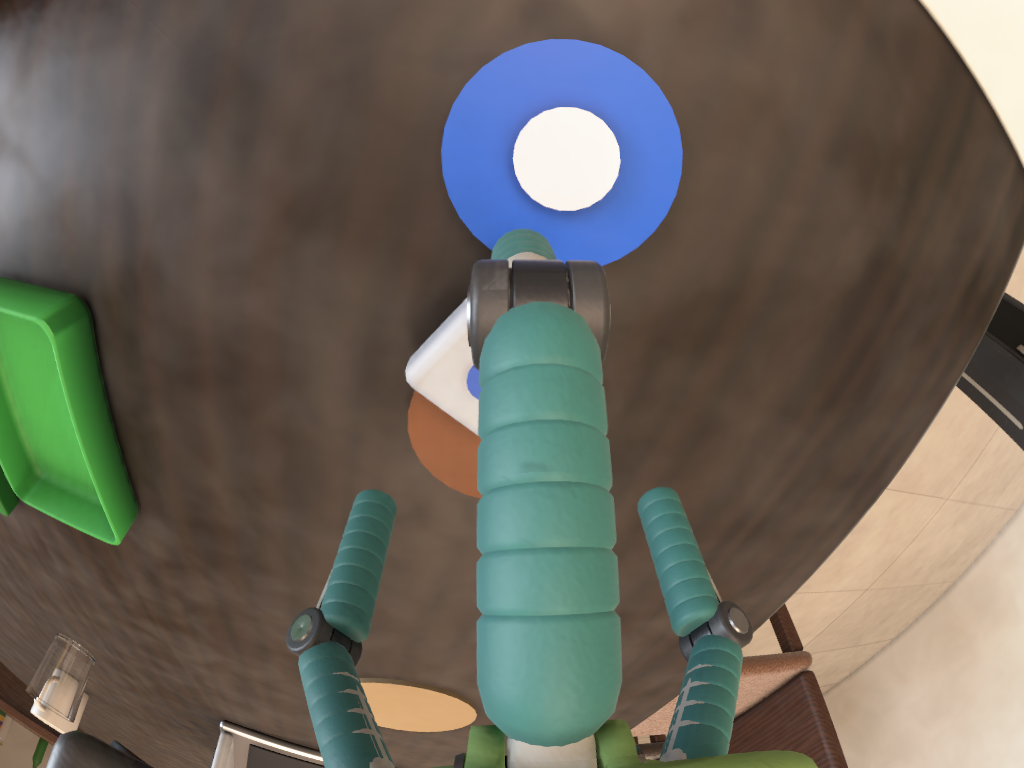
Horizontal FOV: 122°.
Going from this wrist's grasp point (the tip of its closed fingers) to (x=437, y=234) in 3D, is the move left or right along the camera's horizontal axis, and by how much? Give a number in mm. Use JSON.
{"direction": "left", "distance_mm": 24}

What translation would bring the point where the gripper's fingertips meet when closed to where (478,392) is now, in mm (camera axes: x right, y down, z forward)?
(-12, -15, 10)

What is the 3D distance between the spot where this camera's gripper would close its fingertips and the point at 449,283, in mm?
54

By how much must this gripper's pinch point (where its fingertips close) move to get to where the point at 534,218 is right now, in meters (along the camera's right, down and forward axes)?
(0.004, -0.063, -0.003)

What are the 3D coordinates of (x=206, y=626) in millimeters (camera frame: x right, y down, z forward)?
(-216, 171, 263)

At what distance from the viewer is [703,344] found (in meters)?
0.15

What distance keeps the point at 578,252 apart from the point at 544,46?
0.06 meters

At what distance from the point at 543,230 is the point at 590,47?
0.173 feet

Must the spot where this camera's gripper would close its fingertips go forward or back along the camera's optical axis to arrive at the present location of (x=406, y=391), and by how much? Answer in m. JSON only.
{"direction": "forward", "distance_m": 0.033}

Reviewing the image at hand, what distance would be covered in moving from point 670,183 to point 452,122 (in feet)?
0.20

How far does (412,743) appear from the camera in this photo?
1.258 ft

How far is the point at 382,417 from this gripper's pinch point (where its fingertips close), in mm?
62

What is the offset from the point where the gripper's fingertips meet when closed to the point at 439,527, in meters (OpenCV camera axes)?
(-0.033, 0.044, 0.070)

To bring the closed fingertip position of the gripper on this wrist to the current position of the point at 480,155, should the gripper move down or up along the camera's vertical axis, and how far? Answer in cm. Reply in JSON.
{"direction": "up", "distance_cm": 7.8}

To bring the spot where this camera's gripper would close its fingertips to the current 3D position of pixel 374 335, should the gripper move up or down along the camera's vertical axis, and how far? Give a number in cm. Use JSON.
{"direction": "up", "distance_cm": 3.3}

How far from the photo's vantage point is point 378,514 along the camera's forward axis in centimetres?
13.4

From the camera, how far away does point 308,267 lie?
0.14 meters

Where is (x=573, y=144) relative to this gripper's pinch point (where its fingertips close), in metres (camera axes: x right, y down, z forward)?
(0.014, -0.079, -0.017)

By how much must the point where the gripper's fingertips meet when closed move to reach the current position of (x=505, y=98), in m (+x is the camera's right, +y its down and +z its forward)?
(-0.004, -0.091, -0.021)

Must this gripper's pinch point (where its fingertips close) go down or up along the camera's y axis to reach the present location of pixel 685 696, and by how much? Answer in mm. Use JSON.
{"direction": "down", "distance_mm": 51}
